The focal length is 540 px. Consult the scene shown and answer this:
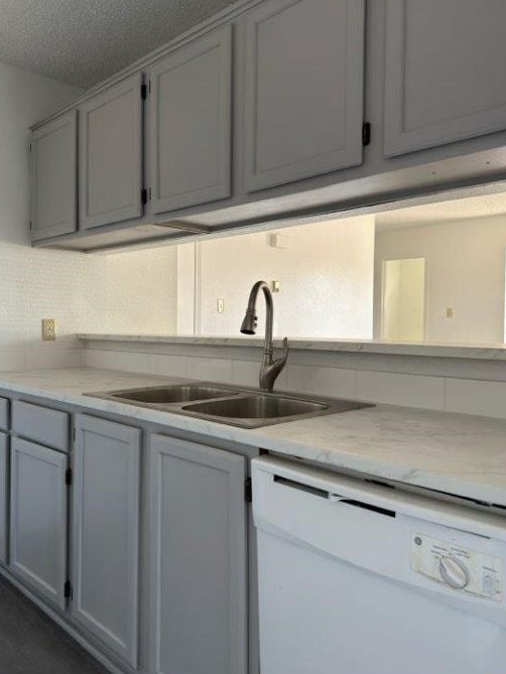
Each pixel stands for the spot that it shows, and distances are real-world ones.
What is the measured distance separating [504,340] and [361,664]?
19.5 feet

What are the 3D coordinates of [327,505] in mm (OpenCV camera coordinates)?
(143, 326, 1060)

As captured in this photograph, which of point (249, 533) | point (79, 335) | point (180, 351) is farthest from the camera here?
point (79, 335)

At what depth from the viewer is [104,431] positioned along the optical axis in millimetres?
1711

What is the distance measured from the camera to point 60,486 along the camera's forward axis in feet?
6.29

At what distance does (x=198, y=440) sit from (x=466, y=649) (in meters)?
0.76

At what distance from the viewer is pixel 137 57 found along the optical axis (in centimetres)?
266

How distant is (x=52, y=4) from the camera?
86.2 inches

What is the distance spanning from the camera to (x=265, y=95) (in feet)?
5.38

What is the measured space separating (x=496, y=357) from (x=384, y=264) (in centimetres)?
642

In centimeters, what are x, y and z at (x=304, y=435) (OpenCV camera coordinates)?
(12, 22, 122)

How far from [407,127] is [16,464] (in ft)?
6.15

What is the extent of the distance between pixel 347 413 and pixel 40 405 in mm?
1171

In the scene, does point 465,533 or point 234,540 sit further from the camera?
point 234,540

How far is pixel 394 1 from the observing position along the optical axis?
4.37ft

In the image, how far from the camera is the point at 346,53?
56.5 inches

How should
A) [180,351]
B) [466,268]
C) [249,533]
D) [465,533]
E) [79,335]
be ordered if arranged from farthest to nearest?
[466,268] → [79,335] → [180,351] → [249,533] → [465,533]

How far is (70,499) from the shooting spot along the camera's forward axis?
6.21 feet

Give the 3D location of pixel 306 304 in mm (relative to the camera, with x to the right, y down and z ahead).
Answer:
(447, -267, 4520)

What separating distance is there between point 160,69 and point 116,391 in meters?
1.20

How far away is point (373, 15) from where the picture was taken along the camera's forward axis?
1.38m

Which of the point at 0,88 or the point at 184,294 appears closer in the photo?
the point at 0,88

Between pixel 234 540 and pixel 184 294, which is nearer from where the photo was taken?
pixel 234 540
